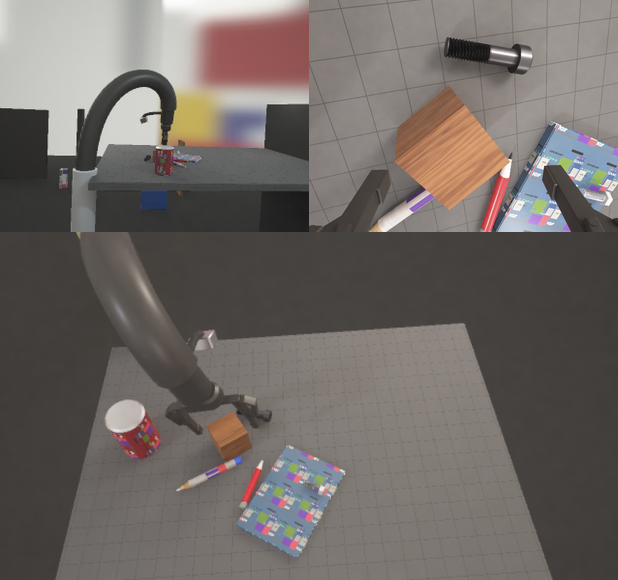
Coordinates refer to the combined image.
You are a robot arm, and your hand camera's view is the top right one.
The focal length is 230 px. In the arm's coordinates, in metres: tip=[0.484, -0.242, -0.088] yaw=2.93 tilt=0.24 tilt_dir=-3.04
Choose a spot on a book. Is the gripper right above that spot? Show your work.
Book: pixel (579, 164)
Going straight down, the gripper lands at: (463, 167)
Error right in the image ≈ 0.145 m
Error up in the image ≈ -0.052 m
Image right, in the arm's axes = (cos(yaw), sin(yaw)) = (cos(2.93), sin(2.93)) = (-0.978, 0.210)
Image up, in the arm's axes = (-sin(yaw), cos(yaw)) = (-0.210, -0.978)
Move = error right × image right + error up × image up = 0.145 × (-0.978, 0.210) + (-0.052) × (-0.210, -0.978) = (-0.131, 0.081) m
New position = tip + move = (0.484, -0.242) + (-0.131, 0.081) = (0.353, -0.161) m
Distance to move = √((-0.131)² + 0.081²) = 0.154 m
Lined up (within 0.02 m)? 0.154 ≥ 0.02, so no
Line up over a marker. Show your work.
Marker: pixel (402, 211)
Going straight down, the gripper lands at: (463, 167)
Error right in the image ≈ -0.050 m
Error up in the image ≈ -0.070 m
Image right, in the arm's axes = (cos(yaw), sin(yaw)) = (cos(2.93), sin(2.93)) = (-0.978, 0.210)
Image up, in the arm's axes = (-sin(yaw), cos(yaw)) = (-0.210, -0.978)
Move = error right × image right + error up × image up = -0.050 × (-0.978, 0.210) + (-0.070) × (-0.210, -0.978) = (0.064, 0.058) m
New position = tip + move = (0.484, -0.242) + (0.064, 0.058) = (0.548, -0.184) m
Distance to move = √(0.064² + 0.058²) = 0.086 m
Lined up already (within 0.02 m)? 0.086 ≥ 0.02, so no
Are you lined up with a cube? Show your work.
Cube: pixel (447, 149)
Going straight down, the gripper lands at: (463, 167)
Error right in the image ≈ -0.011 m
Error up in the image ≈ 0.016 m
Image right, in the arm's axes = (cos(yaw), sin(yaw)) = (cos(2.93), sin(2.93)) = (-0.978, 0.210)
Image up, in the arm's axes = (-sin(yaw), cos(yaw)) = (-0.210, -0.978)
Move = error right × image right + error up × image up = -0.011 × (-0.978, 0.210) + 0.016 × (-0.210, -0.978) = (0.007, -0.018) m
New position = tip + move = (0.484, -0.242) + (0.007, -0.018) = (0.491, -0.260) m
Distance to move = √(0.007² + (-0.018)²) = 0.019 m
Lined up (within 0.02 m)? 0.019 < 0.02, so yes
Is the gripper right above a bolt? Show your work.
Bolt: pixel (491, 54)
Going straight down, the gripper lands at: (463, 167)
Error right in the image ≈ 0.034 m
Error up in the image ≈ 0.074 m
Image right, in the arm's axes = (cos(yaw), sin(yaw)) = (cos(2.93), sin(2.93)) = (-0.978, 0.210)
Image up, in the arm's axes = (-sin(yaw), cos(yaw)) = (-0.210, -0.978)
Move = error right × image right + error up × image up = 0.034 × (-0.978, 0.210) + 0.074 × (-0.210, -0.978) = (-0.049, -0.065) m
New position = tip + move = (0.484, -0.242) + (-0.049, -0.065) = (0.435, -0.307) m
Distance to move = √((-0.049)² + (-0.065)²) = 0.081 m
Lined up (within 0.02 m)? 0.081 ≥ 0.02, so no
